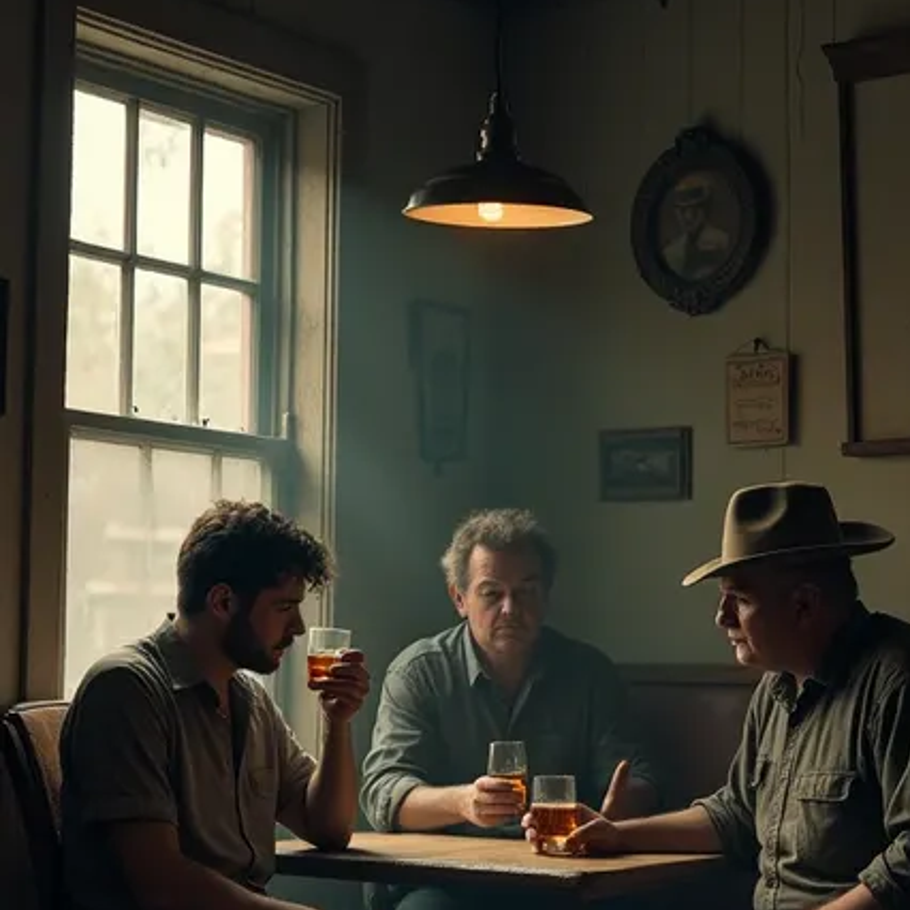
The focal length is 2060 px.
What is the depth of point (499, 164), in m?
4.043
